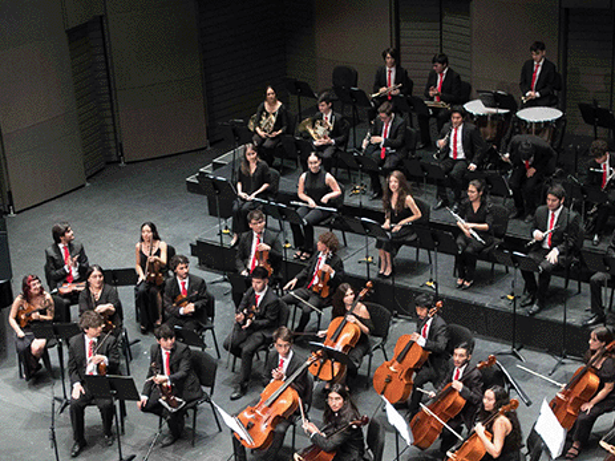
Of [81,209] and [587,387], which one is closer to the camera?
[587,387]

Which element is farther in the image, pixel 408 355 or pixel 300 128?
pixel 300 128

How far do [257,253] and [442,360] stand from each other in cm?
277

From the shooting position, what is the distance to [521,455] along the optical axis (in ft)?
33.1

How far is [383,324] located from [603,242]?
3.61 meters

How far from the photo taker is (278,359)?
11736 millimetres

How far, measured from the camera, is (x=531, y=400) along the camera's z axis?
40.1 feet

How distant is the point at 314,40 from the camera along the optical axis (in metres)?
20.3

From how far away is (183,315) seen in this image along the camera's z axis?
13139mm

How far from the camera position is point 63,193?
729 inches

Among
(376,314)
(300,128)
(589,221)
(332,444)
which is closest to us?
(332,444)

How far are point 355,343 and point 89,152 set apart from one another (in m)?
8.42

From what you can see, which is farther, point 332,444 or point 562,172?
point 562,172

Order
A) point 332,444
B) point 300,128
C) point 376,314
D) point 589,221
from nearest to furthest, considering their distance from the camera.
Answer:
point 332,444
point 376,314
point 589,221
point 300,128

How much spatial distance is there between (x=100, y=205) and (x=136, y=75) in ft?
8.07

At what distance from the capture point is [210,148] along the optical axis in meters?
20.3

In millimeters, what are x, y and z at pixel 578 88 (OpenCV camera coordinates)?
(3980, -2082, 17781)

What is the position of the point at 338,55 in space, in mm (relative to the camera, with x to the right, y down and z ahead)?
(504, -2903, 20018)

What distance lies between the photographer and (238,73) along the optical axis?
20.4 meters

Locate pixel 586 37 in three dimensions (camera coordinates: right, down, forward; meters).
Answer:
(4.02, -2.77, 17.47)

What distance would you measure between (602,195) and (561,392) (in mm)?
2907

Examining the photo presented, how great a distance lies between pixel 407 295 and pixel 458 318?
2.31ft

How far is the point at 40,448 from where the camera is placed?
11796mm
